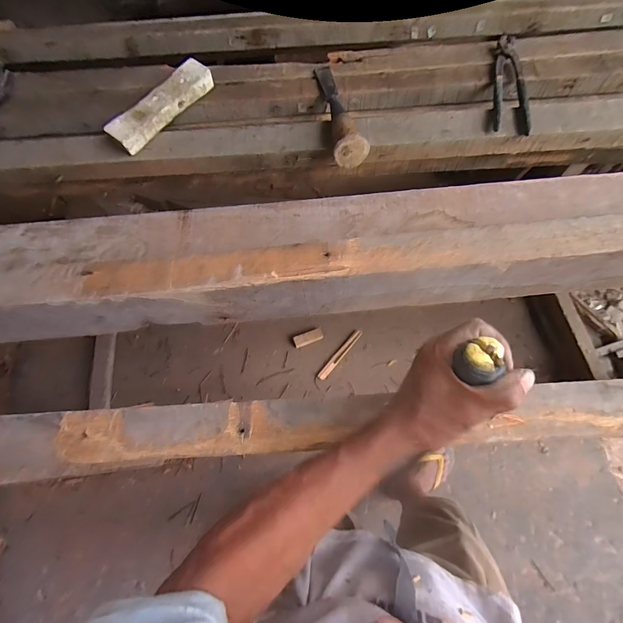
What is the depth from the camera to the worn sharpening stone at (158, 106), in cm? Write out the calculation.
Opposite edges: (118, 142), (206, 66)
True span across the line of sight ≈ 19.0 cm
Span in the image = √((206 − 118)² + (142 − 66)²) = 116 px
Focal length ≈ 350 px
Depth = focal length × true span ÷ span in the image = 350 × 19.0 ÷ 116 = 57.3 cm
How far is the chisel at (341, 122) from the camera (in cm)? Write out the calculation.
Opposite edges: (327, 66), (352, 169)
True span across the line of sight ≈ 17.0 cm
Span in the image = √((352 − 327)² + (169 − 66)²) = 106 px
Depth = focal length × true span ÷ span in the image = 350 × 17.0 ÷ 106 = 56.1 cm
